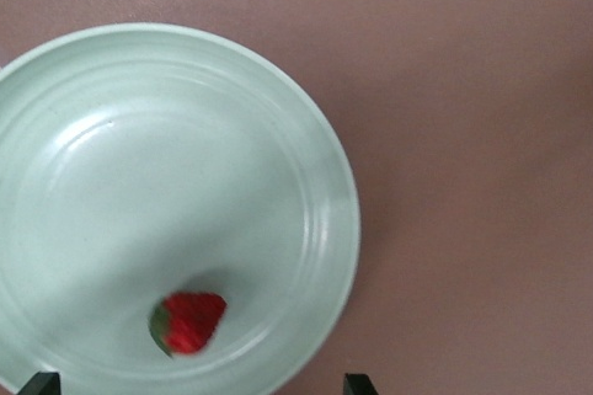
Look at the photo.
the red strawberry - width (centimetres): 3
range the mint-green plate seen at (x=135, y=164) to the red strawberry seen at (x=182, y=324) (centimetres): 8
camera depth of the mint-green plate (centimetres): 23
